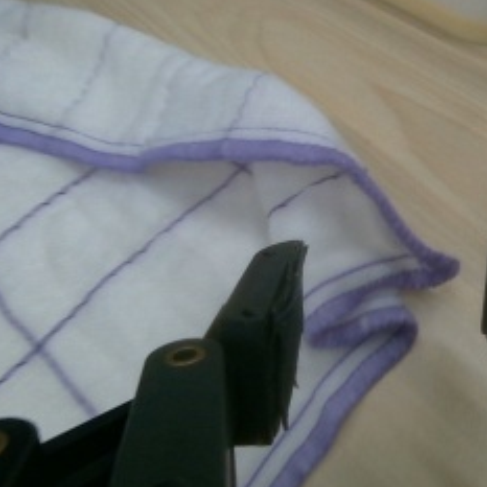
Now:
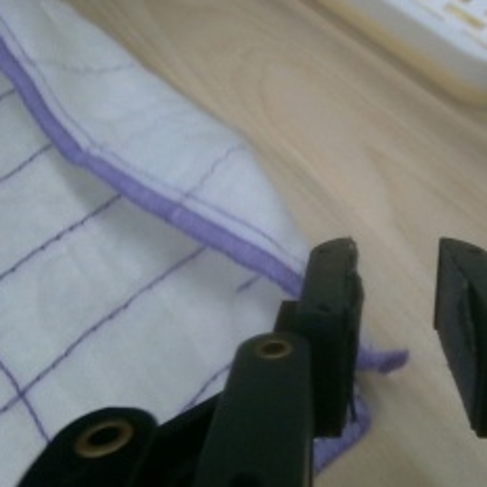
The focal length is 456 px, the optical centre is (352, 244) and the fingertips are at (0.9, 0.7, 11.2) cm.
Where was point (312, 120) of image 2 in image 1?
[316, 65]
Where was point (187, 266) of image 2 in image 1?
[205, 206]
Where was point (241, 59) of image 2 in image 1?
[236, 17]
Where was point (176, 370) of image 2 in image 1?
[206, 306]
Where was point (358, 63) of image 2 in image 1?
[354, 12]
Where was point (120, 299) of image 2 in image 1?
[137, 244]
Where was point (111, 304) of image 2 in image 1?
[128, 249]
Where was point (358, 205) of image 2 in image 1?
[374, 138]
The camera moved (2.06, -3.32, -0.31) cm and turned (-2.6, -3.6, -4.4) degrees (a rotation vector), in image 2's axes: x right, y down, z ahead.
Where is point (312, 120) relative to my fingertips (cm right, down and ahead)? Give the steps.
Match in image 1: (316, 65)
Lens distortion: small
With the camera's turn undone = (316, 65) rotated by (2.6, 3.6, 4.4) degrees = (359, 40)
Parallax in y = 40 - 120 = -80 px
Pixels from centre = 40 - 244 = -204 px
Depth = (focal length * move down - pixels from centre * move ahead) / parallax = (456 * (-3.32) - (-204) * (-0.31)) / (-80) = (-1513.92 - 63.24) / (-80) = -1577.16 / (-80) = 19.7 cm
Right of the camera = (x - centre x) * depth / focal length = (312 - 352) * 19.7 / 456 = -1.7 cm
Down from the camera = (y - centre y) * depth / focal length = (120 - 244) * 19.7 / 456 = -5.4 cm
Offset = (right, down, depth) - fingertips = (-1.7, -5.4, 19.7) - (0.9, 0.7, 11.2) = (-2.6, -6.1, 8.5) cm
Between the fingers? no
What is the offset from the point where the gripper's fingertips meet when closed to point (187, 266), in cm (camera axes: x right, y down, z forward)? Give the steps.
Match in image 1: (205, 206)
Lens distortion: small
With the camera's turn undone = (205, 206) rotated by (2.6, 3.6, 4.4) degrees = (239, 176)
Parallax in y = 176 - 266 = -90 px
Pixels from centre = 176 - 244 = -68 px
Depth = (focal length * move down - pixels from centre * move ahead) / parallax = (456 * (-3.32) - (-68) * (-0.31)) / (-90) = (-1513.92 - 21.08) / (-90) = -1535 / (-90) = 17.1 cm
Right of the camera = (x - centre x) * depth / focal length = (187 - 352) * 17.1 / 456 = -6.2 cm
Down from the camera = (y - centre y) * depth / focal length = (266 - 244) * 17.1 / 456 = 0.8 cm
Offset = (right, down, depth) - fingertips = (-6.2, 0.8, 17.1) - (0.9, 0.7, 11.2) = (-7.1, 0.1, 5.9) cm
Between the fingers? no
